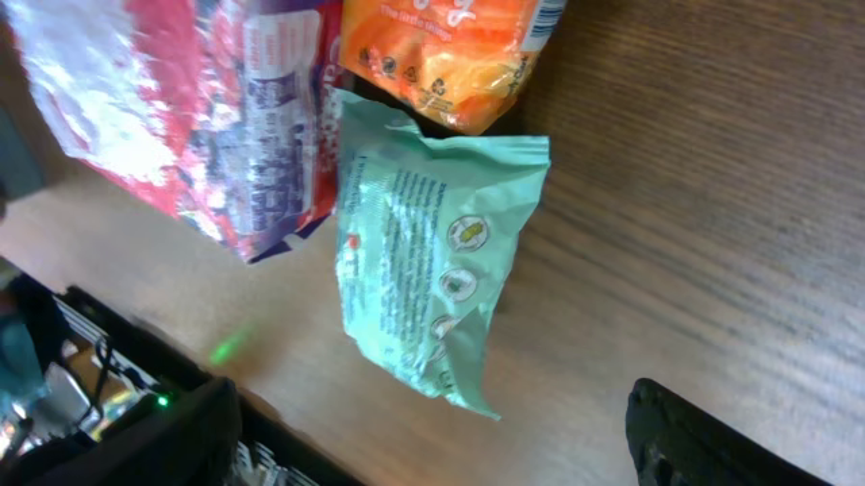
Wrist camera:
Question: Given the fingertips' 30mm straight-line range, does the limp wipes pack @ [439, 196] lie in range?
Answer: no

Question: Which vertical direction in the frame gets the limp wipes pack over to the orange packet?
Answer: up

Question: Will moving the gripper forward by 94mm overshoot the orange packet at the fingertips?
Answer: yes

